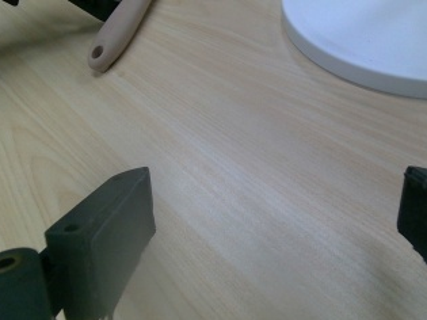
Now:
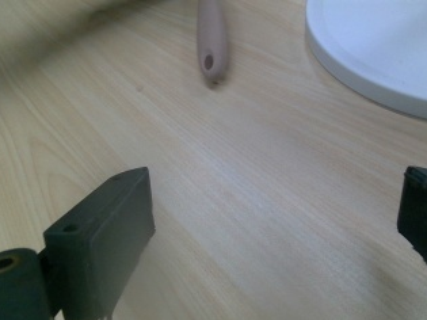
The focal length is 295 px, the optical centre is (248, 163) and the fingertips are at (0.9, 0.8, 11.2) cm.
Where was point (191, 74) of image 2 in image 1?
[170, 59]
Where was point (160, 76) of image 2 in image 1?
[141, 62]
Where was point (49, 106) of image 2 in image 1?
[29, 92]
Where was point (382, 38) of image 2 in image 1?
[352, 20]
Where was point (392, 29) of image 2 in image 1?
[361, 11]
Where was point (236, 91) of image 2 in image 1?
[214, 73]
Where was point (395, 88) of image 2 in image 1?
[365, 66]
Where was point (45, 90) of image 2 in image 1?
[24, 76]
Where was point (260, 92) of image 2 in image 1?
[237, 74]
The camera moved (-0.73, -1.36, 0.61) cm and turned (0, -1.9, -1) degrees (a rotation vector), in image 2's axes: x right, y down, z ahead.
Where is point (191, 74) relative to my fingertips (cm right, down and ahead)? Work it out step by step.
Same point in image 1: (170, 59)
Lens distortion: small, but there's too little parallax to triangulate reliably
Depth ~ 20.8 cm
Right of the camera = (x - centre x) * depth / focal length = (191 - 248) * 20.8 / 295 = -4.0 cm
Down from the camera = (y - centre y) * depth / focal length = (74 - 163) * 20.8 / 295 = -6.3 cm
Offset = (right, down, depth) - fingertips = (-4.0, -6.3, 20.8) - (0.9, 0.8, 11.2) = (-4.9, -7.1, 9.6) cm
Between the fingers? no
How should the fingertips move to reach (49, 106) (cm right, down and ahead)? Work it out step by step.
Same point in image 1: (29, 92)
Lens distortion: small
With the camera's turn undone = (29, 92) rotated by (0, 1.9, 1) degrees = (45, 90)
Parallax in y = 90 - 106 = -16 px
Pixels from centre = 90 - 163 = -73 px
Depth = (focal length * move down - pixels from centre * move ahead) / parallax = (295 * (-1.36) - (-73) * 0.61) / (-16) = (-401.2 - (-44.53)) / (-16) = -356.67 / (-16) = 22.3 cm
Right of the camera = (x - centre x) * depth / focal length = (49 - 248) * 22.3 / 295 = -15.0 cm
Down from the camera = (y - centre y) * depth / focal length = (106 - 163) * 22.3 / 295 = -4.3 cm
Offset = (right, down, depth) - fingertips = (-15.0, -4.3, 22.3) - (0.9, 0.8, 11.2) = (-15.9, -5.1, 11.1) cm
Between the fingers? no
